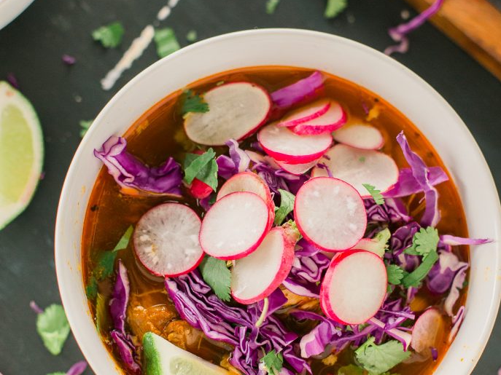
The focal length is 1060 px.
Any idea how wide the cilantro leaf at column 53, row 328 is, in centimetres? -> 1.3 centimetres
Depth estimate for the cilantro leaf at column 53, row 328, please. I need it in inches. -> 16.4 inches
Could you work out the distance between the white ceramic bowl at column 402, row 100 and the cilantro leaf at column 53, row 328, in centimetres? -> 16.3 centimetres
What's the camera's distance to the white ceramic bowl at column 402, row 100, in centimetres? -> 37.2 centimetres
